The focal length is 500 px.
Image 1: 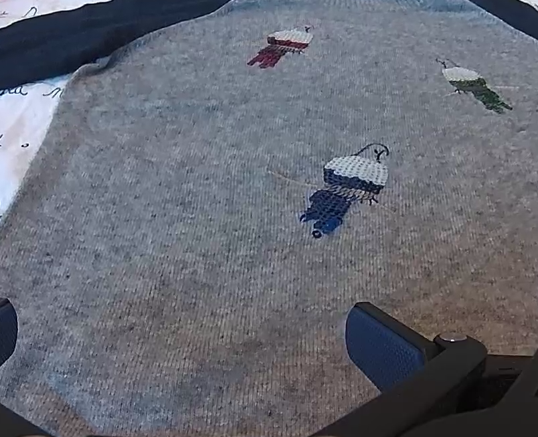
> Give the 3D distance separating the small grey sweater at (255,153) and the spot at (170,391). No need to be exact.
6 inches
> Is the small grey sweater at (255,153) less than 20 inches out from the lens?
Yes
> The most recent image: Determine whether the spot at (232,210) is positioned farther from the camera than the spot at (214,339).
Yes
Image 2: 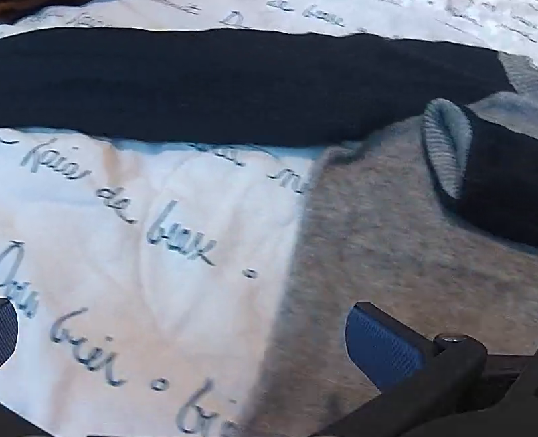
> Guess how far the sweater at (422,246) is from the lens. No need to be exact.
9 inches
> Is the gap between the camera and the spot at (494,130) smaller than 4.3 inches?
No
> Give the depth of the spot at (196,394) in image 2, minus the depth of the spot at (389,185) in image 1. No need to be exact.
-4 inches
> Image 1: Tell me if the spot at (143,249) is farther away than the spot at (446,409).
Yes
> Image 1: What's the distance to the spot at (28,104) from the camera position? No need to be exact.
13 inches
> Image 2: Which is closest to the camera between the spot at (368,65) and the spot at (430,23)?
The spot at (368,65)
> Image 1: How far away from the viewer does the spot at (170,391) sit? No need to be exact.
7 inches
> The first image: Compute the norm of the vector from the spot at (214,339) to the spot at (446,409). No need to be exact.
5 inches
